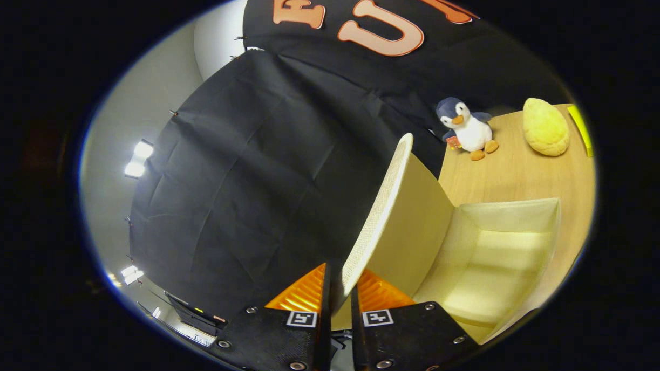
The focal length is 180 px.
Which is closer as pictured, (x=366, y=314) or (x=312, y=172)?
(x=366, y=314)

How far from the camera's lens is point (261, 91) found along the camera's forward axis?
2.329ft

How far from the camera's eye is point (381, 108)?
79.6 cm

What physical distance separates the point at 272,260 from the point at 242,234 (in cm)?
19.7

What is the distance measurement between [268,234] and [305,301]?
706 millimetres

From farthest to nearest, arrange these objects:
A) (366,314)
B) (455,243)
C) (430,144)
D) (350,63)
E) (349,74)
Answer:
(430,144) → (349,74) → (350,63) → (455,243) → (366,314)

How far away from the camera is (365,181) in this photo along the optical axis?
84.8 centimetres

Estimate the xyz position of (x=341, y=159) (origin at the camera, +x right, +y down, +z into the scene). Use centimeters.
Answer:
(5.4, -13.7, 81.6)

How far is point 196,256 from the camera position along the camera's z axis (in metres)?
0.590

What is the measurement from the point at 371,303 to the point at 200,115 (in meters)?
0.964

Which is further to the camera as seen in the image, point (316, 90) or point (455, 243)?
point (316, 90)

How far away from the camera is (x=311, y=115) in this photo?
0.765 metres

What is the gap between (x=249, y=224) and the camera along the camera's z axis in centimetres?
69.3

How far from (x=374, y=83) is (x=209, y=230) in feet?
3.639

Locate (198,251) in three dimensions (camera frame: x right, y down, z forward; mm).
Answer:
(-615, 336, 599)

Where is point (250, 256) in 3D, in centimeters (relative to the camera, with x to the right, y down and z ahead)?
(-36.7, 36.3, 68.5)

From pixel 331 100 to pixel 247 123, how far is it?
0.420 metres

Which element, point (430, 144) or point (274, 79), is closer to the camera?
point (274, 79)

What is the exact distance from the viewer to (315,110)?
2.531ft

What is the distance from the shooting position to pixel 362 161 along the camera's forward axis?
0.844 m

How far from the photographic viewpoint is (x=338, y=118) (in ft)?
2.706

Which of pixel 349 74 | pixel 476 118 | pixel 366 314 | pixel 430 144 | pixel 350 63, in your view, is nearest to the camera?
pixel 366 314

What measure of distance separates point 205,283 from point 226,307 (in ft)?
0.655
